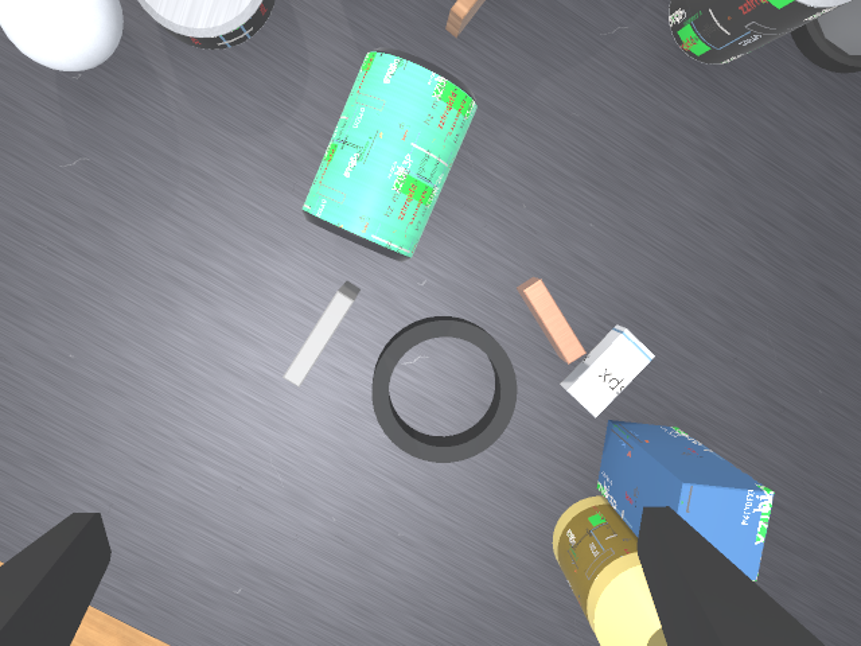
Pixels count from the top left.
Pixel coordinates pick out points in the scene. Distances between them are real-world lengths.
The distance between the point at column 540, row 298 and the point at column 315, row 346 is 15 cm.
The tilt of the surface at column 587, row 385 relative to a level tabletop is 1 degree.
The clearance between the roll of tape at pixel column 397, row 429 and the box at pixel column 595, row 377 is 4 cm.
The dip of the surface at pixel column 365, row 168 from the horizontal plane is 14 degrees.
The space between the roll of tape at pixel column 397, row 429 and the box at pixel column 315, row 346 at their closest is 4 cm.
